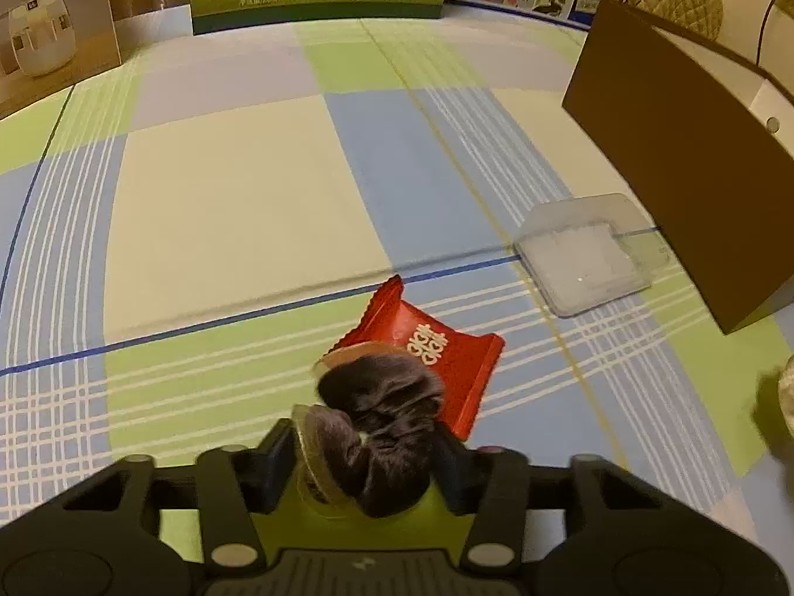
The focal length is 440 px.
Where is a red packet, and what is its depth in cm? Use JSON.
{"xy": [427, 345], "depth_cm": 16.7}
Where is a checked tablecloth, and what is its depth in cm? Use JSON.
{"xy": [228, 186], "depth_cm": 23.5}
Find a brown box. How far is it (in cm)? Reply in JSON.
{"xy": [715, 186], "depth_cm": 20.1}
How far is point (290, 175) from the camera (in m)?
0.244
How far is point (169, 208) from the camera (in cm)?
22.4
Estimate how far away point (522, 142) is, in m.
0.288
